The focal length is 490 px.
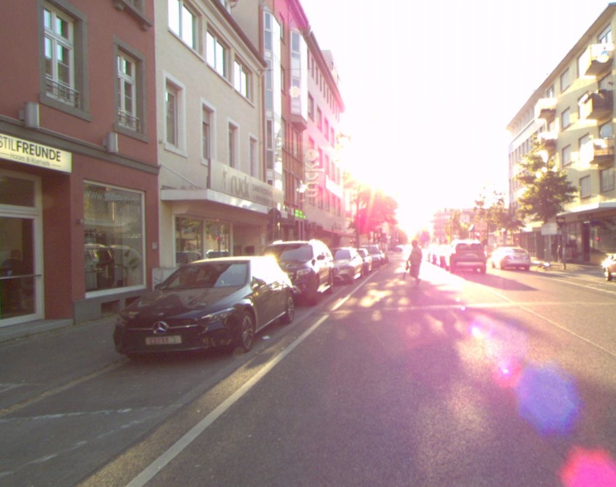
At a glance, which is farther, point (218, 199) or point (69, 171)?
point (218, 199)

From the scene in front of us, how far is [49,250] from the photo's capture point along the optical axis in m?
11.3

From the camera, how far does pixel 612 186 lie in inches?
1081

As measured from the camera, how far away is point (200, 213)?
16.0 meters

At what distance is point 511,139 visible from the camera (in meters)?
57.6

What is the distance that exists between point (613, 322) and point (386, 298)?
23.5 ft

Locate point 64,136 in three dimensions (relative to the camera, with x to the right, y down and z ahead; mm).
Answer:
(-4557, -2111, 11195)

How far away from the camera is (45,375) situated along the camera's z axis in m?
7.96

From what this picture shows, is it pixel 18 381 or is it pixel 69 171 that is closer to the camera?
pixel 18 381

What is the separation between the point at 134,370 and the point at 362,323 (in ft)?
14.3

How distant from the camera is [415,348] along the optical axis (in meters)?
7.52

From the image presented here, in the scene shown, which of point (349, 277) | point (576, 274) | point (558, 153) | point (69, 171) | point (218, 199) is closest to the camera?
point (69, 171)

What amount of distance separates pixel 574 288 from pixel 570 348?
10753 mm

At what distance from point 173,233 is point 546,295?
11.2 meters

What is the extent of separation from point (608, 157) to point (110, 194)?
26.9 metres

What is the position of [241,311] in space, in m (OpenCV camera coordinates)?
(-0.89, 1.03, 7.82)

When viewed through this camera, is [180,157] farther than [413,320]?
Yes

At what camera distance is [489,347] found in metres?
7.16

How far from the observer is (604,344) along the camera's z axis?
6.77 meters

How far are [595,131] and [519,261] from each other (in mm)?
12002

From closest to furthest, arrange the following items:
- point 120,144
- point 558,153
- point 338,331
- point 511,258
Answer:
point 338,331 → point 120,144 → point 511,258 → point 558,153

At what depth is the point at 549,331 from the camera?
794 centimetres

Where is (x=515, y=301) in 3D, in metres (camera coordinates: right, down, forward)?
(5.66, 1.58, 12.24)
